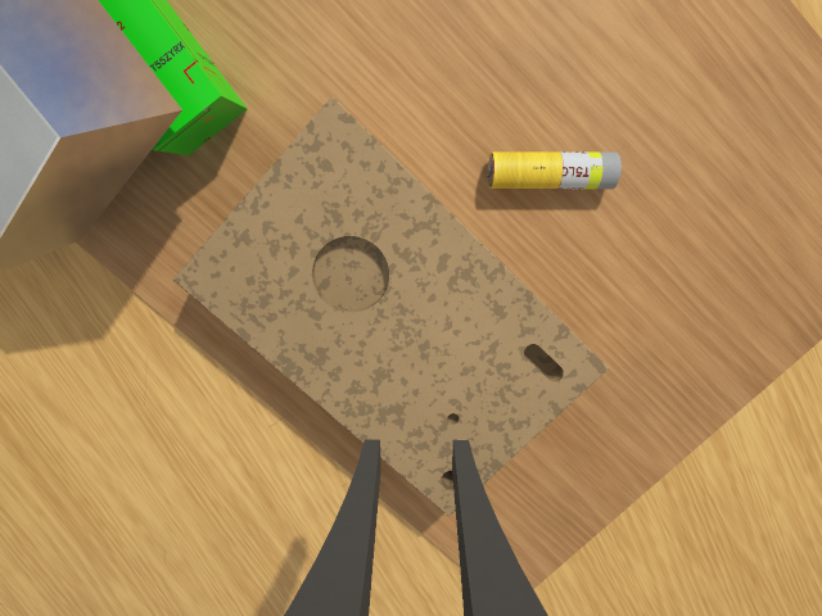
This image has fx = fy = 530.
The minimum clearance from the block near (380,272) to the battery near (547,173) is 2 cm.
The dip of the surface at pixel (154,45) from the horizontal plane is 0 deg.
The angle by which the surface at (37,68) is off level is 62 deg.
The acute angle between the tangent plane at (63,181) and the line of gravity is 0 deg.
